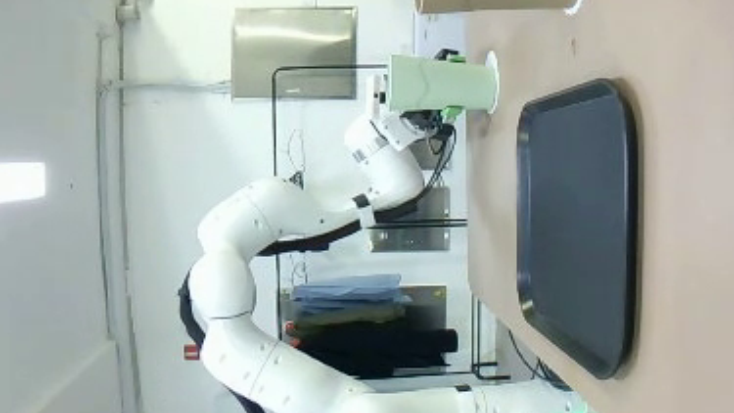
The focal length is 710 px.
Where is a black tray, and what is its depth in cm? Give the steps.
Location: (576, 136)
Edge pixels: (577, 87), (577, 361)
Size in pixels = 361 − 87 = 274 px
True size ≈ 26.3 cm
Distance from the camera = focal length × true size / size in pixels = 710 × 26.3 / 274 = 68.1 cm
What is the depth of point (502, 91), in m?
0.977
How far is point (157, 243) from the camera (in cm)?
434.0
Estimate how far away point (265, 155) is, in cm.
436.7
